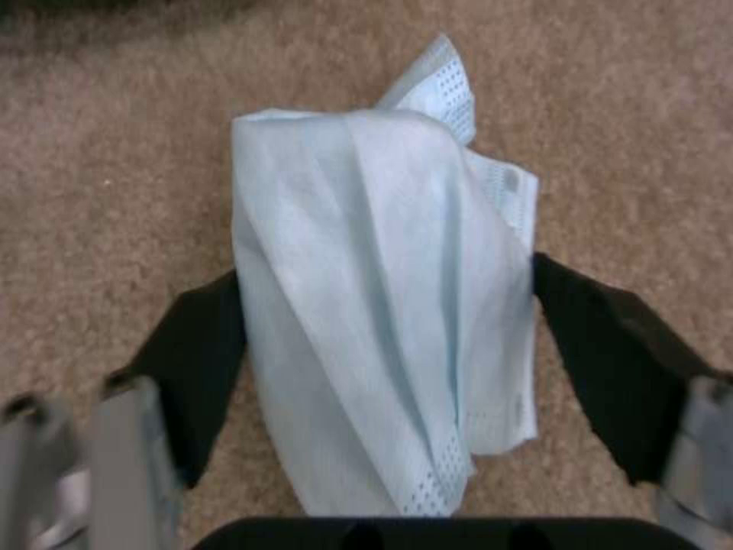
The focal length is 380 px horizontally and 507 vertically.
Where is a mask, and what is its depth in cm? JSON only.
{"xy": [352, 314], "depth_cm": 9.8}
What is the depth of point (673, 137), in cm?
15.1
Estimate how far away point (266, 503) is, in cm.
11.2
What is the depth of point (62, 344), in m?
0.121
